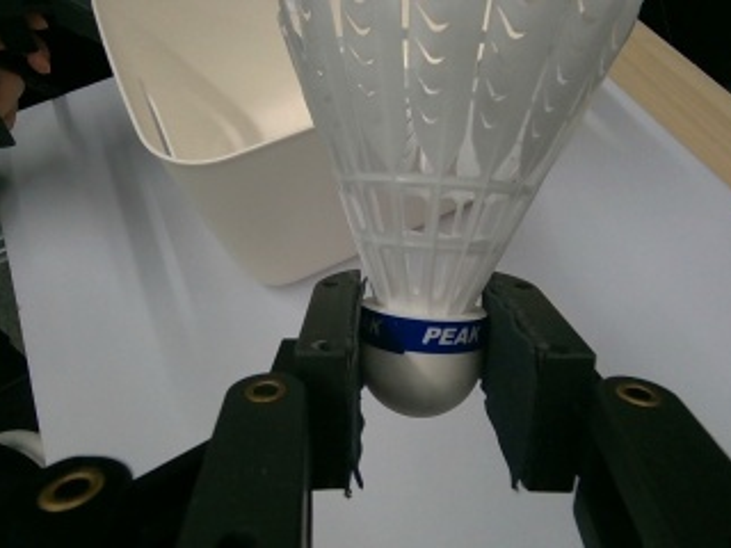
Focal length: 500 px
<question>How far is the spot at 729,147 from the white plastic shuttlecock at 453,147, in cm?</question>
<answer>46.3 centimeters</answer>
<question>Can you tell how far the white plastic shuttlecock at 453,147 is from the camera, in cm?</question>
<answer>6.3 centimeters</answer>
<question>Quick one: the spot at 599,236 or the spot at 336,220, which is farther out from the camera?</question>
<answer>the spot at 599,236</answer>
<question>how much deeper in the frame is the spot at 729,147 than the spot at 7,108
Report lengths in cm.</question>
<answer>5.7 centimeters</answer>
